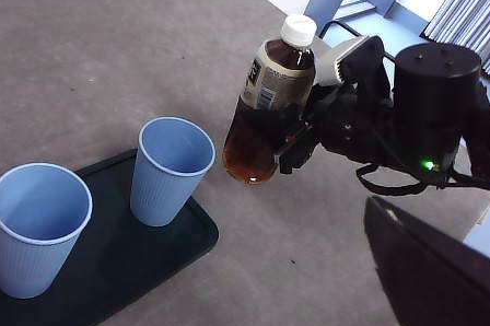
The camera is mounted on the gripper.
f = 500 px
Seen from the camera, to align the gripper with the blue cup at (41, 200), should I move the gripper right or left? left
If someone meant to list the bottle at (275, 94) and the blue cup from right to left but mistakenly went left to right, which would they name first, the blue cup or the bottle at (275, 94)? the blue cup
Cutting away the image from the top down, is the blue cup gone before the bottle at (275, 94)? no
